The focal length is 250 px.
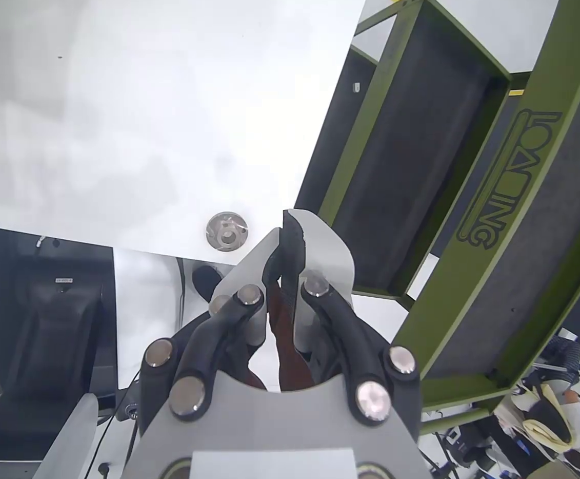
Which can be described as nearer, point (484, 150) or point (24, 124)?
point (24, 124)

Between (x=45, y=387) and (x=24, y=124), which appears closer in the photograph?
(x=24, y=124)

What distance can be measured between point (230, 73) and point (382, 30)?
95.5cm

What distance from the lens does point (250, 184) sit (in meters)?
0.320

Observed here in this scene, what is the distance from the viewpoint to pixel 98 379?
778mm

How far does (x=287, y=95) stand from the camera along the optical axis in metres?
0.289

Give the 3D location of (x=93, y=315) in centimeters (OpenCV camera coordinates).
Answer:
(-55.2, 21.3, 66.1)

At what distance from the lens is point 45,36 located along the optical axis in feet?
0.649

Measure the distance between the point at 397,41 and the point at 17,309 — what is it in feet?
3.656

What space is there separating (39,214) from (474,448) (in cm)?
397.4

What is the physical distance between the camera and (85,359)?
0.613 m

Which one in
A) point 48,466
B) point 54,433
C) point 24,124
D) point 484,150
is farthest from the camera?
point 484,150

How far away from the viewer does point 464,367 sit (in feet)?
1.488

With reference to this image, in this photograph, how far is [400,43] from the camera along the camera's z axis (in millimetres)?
448

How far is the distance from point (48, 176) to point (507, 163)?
50.9 centimetres

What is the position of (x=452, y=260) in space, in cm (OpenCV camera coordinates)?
(20.1, 2.6, 30.0)

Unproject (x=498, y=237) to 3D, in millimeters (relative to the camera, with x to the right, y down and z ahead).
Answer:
(227, -1, 258)

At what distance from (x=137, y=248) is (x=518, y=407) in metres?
2.834

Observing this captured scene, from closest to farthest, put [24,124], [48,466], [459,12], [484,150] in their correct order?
[24,124], [48,466], [484,150], [459,12]

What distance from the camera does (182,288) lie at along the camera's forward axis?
27.95 inches

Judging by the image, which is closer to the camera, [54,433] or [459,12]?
[54,433]

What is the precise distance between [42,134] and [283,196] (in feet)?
0.903

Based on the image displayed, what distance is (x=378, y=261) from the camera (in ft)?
2.383
